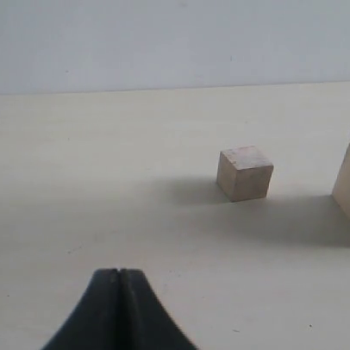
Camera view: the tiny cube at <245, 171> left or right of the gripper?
Right.
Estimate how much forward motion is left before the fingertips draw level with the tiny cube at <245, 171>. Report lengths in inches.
11.6 inches.
